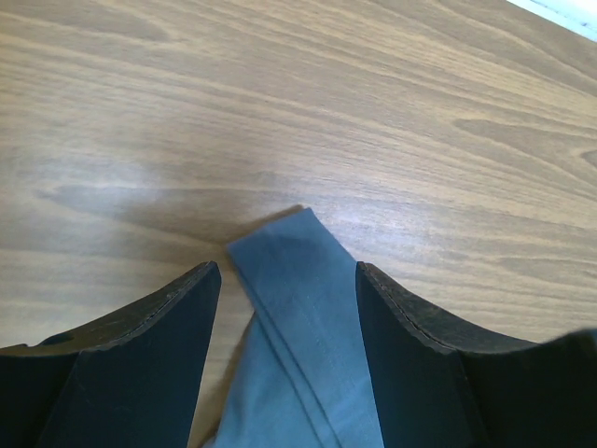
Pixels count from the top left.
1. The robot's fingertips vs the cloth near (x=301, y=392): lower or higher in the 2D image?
higher
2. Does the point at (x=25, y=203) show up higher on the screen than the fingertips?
yes
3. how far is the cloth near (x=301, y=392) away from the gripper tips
78 millimetres
